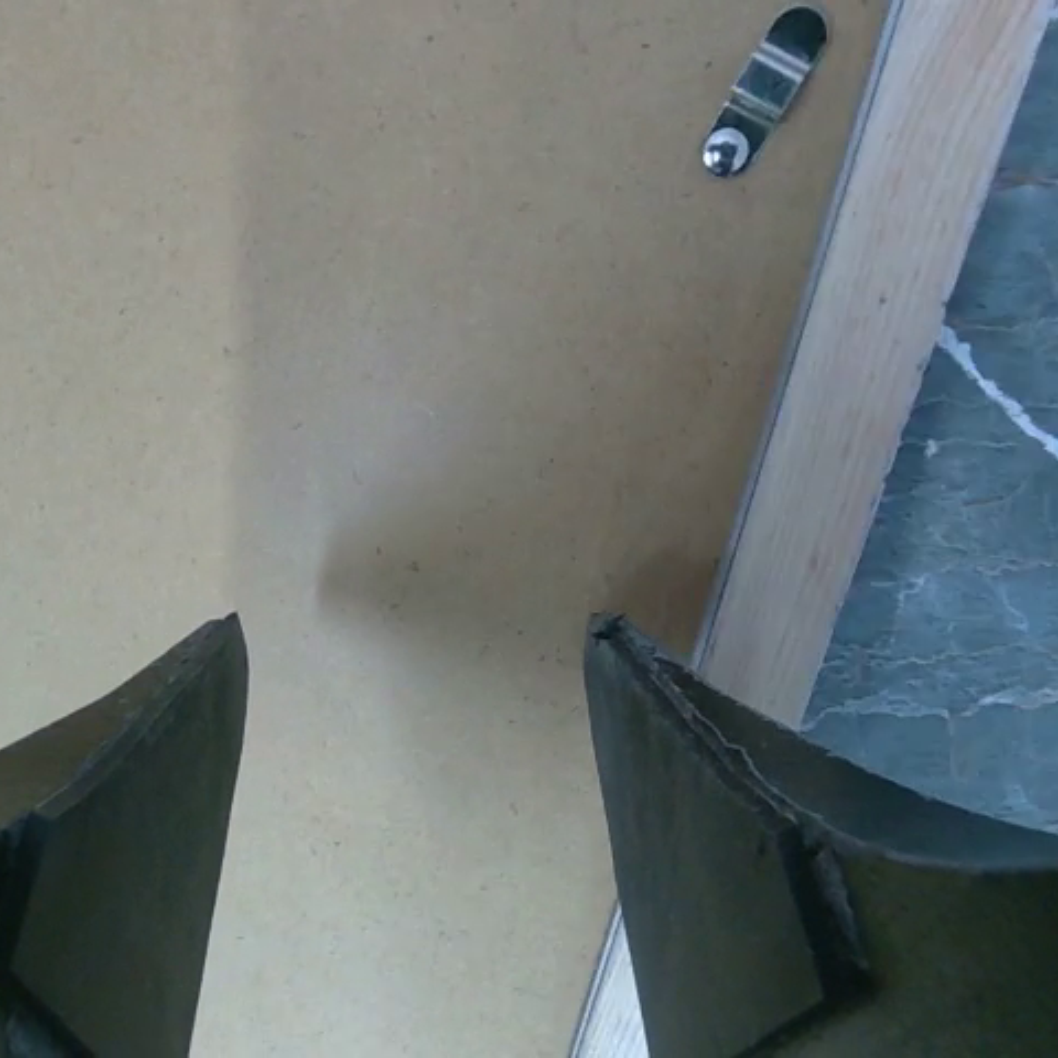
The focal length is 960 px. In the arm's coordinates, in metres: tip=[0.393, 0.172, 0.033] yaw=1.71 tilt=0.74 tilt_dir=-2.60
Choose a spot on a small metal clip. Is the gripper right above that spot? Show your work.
Small metal clip: at (783, 60)
Where the gripper would land: (459, 600)
Gap right in the image: about 0.048 m
Gap up in the image: about 0.084 m
Image right, in the arm's axes = (cos(yaw), sin(yaw)) = (cos(1.71), sin(1.71)) = (-0.139, 0.990)
Image up, in the arm's axes = (-sin(yaw), cos(yaw)) = (-0.990, -0.139)
Move = gap right * image right + gap up * image up = 0.048 * (-0.139, 0.990) + 0.084 * (-0.990, -0.139) = (-0.090, 0.036) m
Target = tip + move = (0.393, 0.172) + (-0.090, 0.036) = (0.303, 0.208) m
Distance to move = sqrt((-0.090)^2 + 0.036^2) = 0.097 m
Lined up (within 0.02 m)? 0.097 >= 0.02, so no
